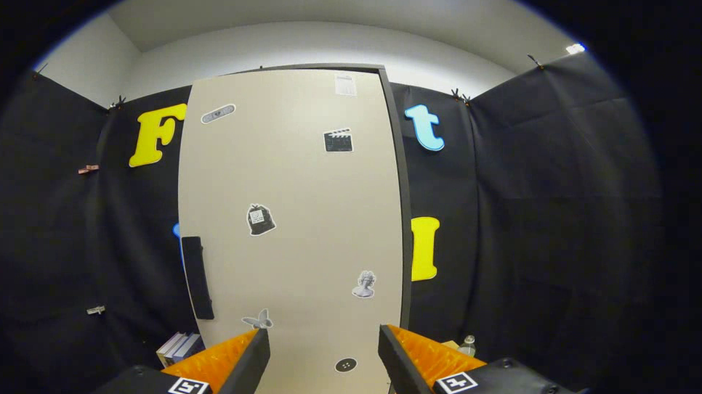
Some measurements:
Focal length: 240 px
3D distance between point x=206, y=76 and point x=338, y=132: 96.0 centimeters
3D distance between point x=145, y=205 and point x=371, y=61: 118.2 centimeters
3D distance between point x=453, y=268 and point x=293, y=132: 83.6 centimeters
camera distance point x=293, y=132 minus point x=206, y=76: -50.1 centimeters
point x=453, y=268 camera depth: 84.9 centimeters
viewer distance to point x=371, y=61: 95.7 centimeters
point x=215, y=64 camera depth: 83.0 centimeters
